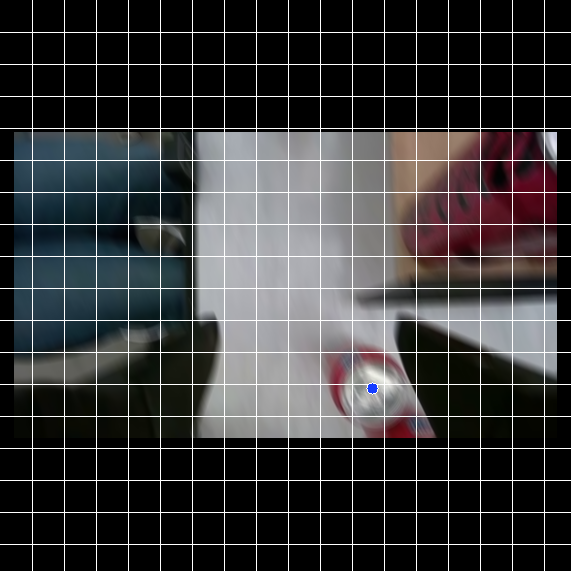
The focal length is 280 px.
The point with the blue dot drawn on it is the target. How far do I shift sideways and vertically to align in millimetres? right by 62, down by 103
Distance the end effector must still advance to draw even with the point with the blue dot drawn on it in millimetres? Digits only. 85
